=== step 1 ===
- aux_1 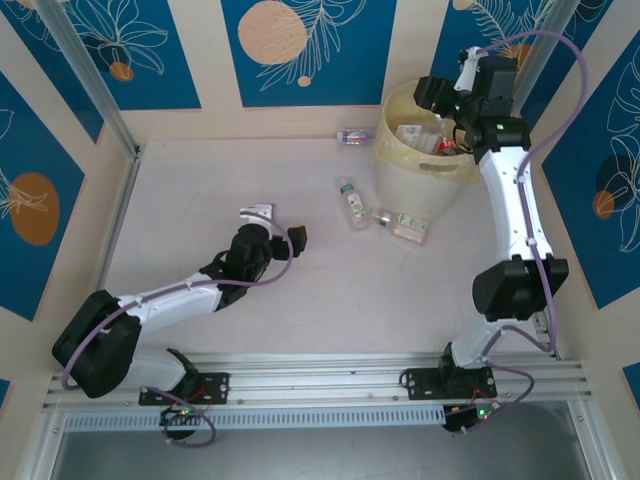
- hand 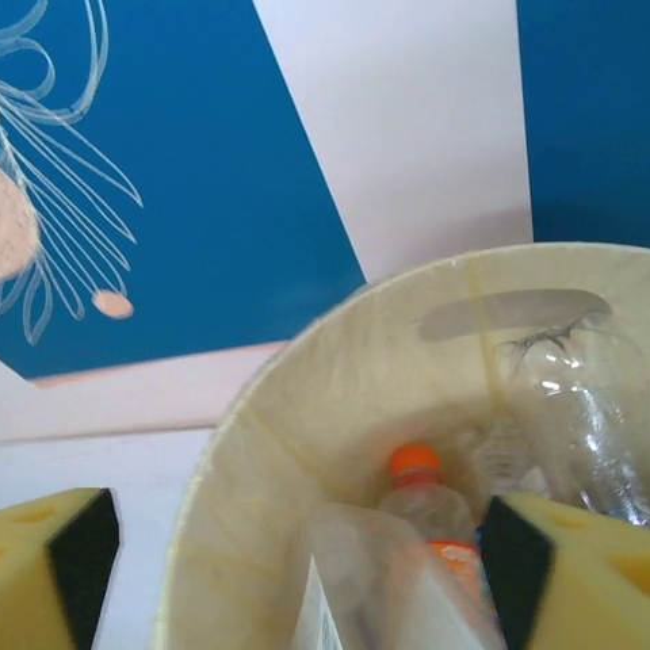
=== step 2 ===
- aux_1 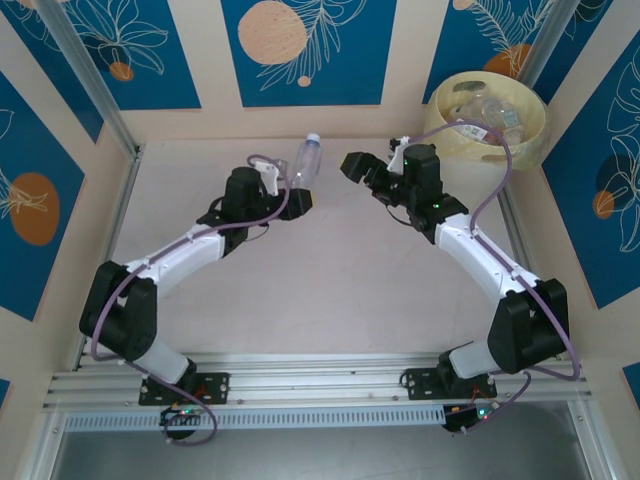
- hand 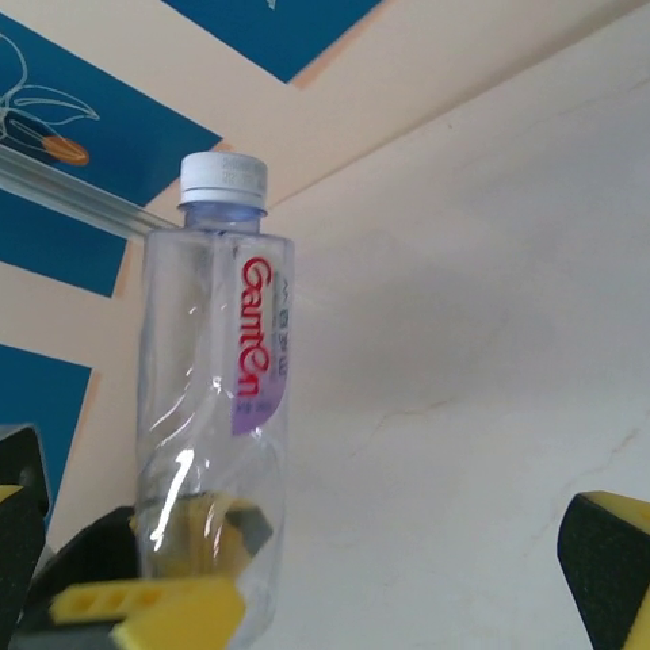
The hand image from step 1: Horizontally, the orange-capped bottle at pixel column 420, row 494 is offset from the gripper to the right.
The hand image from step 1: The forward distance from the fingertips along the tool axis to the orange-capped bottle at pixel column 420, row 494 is 14.9 centimetres.
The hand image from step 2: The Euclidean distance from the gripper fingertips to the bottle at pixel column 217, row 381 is 9.8 centimetres.
